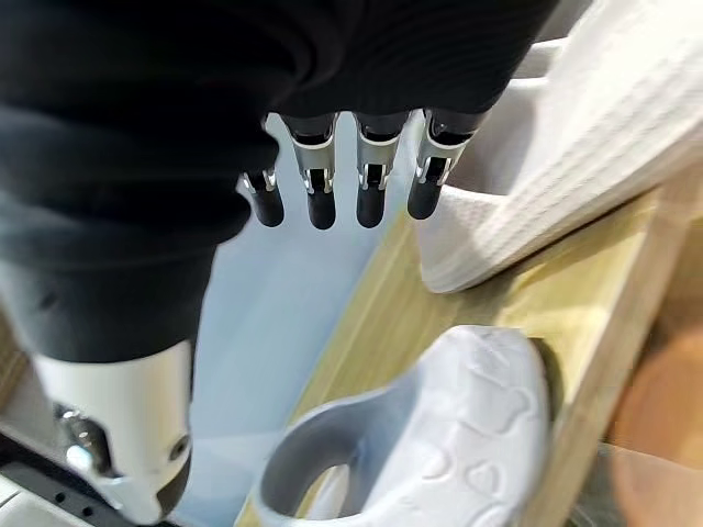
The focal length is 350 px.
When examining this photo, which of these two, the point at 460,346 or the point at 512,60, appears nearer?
the point at 512,60

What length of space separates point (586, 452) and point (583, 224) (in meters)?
0.098

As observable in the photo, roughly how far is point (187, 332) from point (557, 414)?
0.117 meters

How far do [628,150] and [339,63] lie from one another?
0.121 meters

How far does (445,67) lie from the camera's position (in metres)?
0.066

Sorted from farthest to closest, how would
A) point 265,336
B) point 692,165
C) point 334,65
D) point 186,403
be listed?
point 265,336 → point 692,165 → point 186,403 → point 334,65

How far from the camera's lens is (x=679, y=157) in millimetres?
112

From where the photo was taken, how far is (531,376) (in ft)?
0.383

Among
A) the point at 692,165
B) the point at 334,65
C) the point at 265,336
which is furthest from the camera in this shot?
the point at 265,336

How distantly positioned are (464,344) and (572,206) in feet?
0.268

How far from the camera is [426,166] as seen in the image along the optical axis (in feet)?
0.451

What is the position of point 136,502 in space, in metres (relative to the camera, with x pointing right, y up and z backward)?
(-0.046, -0.052, -0.081)

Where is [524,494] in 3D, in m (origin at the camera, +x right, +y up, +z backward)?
(0.054, -0.061, -0.099)

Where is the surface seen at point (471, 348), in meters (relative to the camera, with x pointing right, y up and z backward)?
(0.048, -0.024, -0.122)

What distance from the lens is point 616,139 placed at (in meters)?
0.123

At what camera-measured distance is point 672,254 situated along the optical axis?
12.4cm

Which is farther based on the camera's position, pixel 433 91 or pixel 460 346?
pixel 460 346

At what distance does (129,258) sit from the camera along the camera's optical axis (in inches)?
2.03

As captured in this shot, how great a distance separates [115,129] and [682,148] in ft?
0.508

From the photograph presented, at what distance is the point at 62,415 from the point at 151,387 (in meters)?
0.017

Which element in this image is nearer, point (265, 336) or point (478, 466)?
point (478, 466)

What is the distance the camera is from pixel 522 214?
17.4cm

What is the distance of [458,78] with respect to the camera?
6.9 centimetres
